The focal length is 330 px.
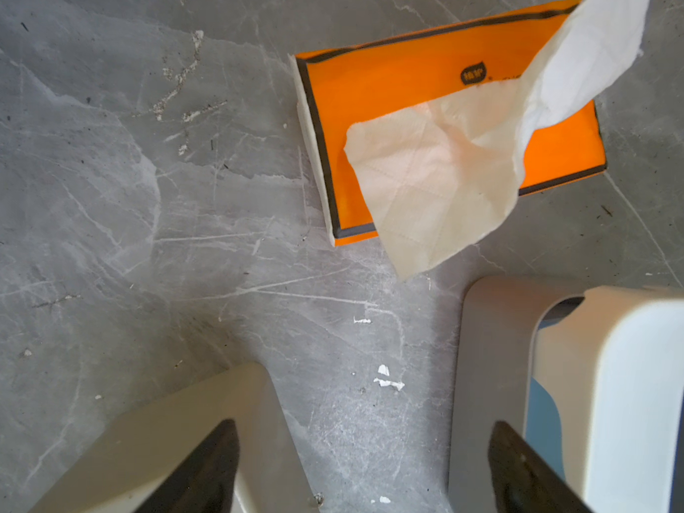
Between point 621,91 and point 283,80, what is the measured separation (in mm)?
260

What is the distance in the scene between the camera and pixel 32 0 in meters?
0.211

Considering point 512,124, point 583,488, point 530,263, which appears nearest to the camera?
point 512,124

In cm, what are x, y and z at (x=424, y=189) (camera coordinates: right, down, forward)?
(3.4, -2.5, 13.2)

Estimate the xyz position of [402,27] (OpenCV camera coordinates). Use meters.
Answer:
(0.043, -0.152, 0.231)

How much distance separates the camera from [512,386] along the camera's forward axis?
0.180m

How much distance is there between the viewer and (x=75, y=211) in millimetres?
222

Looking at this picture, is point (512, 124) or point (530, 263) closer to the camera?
point (512, 124)

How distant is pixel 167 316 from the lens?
232 millimetres

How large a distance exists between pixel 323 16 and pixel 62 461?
331mm

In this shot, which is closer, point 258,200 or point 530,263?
point 258,200

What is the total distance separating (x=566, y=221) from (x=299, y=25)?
0.786ft

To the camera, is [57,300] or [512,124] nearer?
[512,124]

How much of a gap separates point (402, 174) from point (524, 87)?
0.163ft

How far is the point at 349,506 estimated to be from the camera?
254 millimetres

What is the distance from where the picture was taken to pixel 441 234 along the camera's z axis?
12.2 centimetres

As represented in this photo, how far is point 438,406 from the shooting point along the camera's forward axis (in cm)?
25.4

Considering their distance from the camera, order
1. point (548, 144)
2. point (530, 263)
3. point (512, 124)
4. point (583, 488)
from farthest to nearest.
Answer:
point (530, 263), point (548, 144), point (583, 488), point (512, 124)

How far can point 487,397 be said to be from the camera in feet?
0.669

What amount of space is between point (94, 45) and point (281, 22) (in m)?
0.118

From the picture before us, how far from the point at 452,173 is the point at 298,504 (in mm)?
208

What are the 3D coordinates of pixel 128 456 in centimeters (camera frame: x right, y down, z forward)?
(-10.8, 9.5, 17.6)

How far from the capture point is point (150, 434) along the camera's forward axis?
0.189 metres
